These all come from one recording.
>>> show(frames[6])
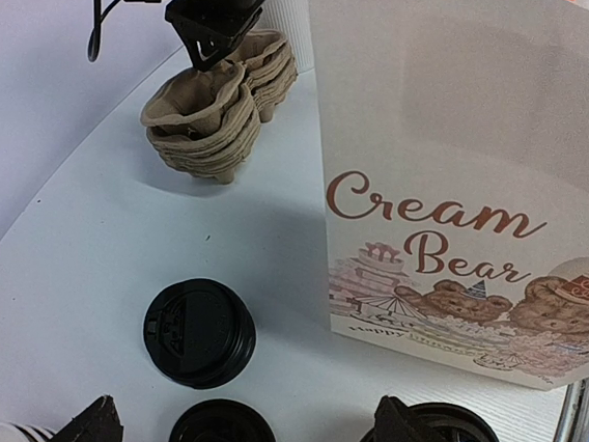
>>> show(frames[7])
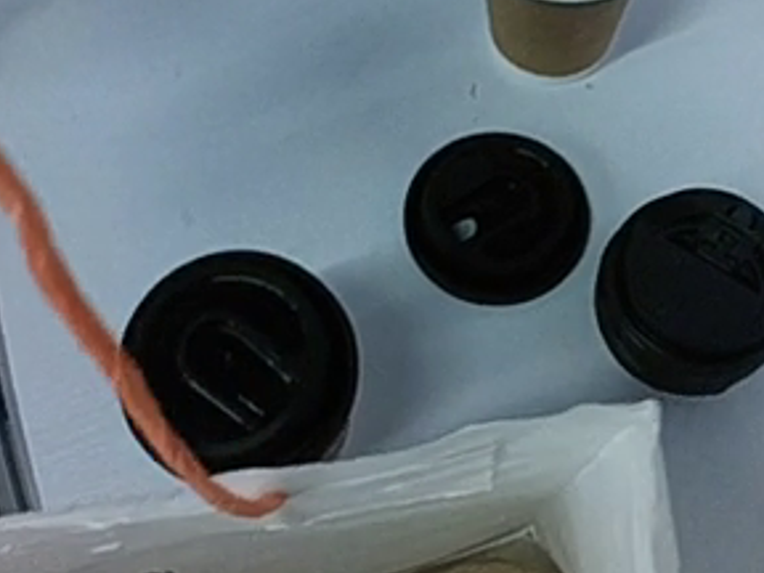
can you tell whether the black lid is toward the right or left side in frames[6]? left
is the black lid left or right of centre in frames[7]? right
